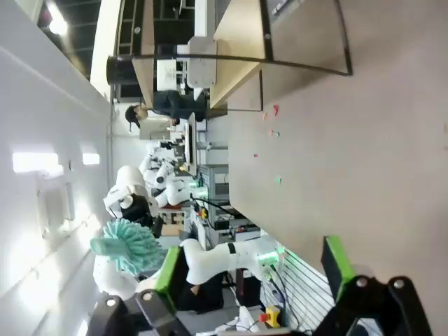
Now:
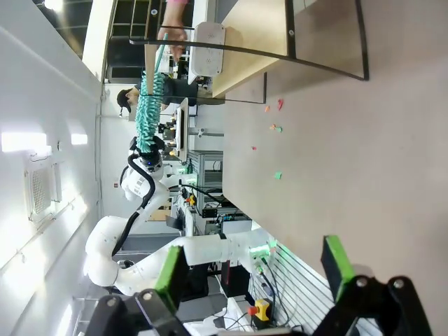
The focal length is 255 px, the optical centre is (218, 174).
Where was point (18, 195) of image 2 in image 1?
[31, 214]
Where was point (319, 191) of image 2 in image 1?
[316, 190]
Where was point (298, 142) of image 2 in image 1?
[294, 145]
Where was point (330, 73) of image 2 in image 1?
[317, 73]
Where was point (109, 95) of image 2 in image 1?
[119, 115]
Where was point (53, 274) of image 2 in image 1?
[68, 292]
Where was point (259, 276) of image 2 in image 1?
[269, 284]
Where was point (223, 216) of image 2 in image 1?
[235, 228]
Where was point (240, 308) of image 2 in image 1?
[252, 316]
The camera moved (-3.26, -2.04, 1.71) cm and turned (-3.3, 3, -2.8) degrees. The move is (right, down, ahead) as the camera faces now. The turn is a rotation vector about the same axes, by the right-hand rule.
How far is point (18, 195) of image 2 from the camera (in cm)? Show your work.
Match in image 1: (31, 214)
Lens distortion: too large to triangulate
Estimated depth ≈ 213.7 cm
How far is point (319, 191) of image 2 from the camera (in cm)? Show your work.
Match in image 1: (316, 190)
Lens distortion: too large to triangulate
Estimated depth ≈ 48.5 cm
